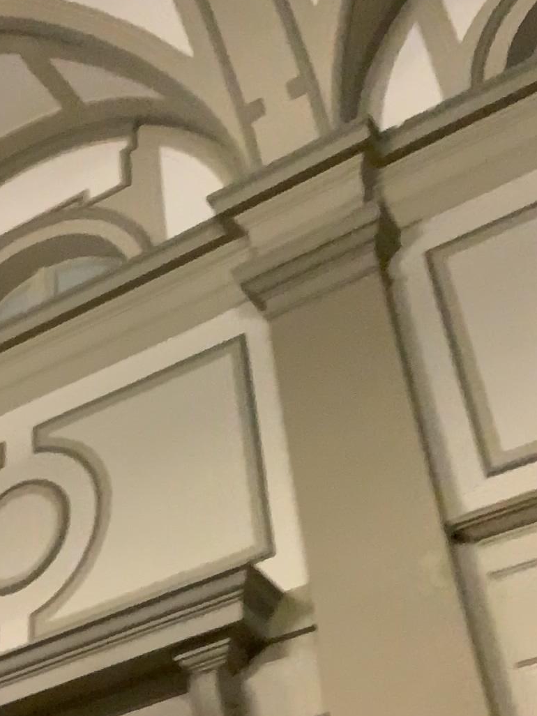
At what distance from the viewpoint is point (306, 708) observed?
404 centimetres

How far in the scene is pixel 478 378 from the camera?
4.50 meters

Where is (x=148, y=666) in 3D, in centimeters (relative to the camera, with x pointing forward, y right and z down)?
(445, -48, 125)

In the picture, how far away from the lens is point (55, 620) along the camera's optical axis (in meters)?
4.87

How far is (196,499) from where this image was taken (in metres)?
4.93

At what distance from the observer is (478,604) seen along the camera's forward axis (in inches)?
154

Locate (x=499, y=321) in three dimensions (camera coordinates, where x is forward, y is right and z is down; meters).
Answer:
(4.63, 0.94, -0.14)

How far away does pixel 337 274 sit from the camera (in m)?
5.05

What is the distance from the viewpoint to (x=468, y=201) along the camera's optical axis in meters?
5.08

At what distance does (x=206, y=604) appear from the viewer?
4221mm

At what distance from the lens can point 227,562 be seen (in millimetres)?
4298
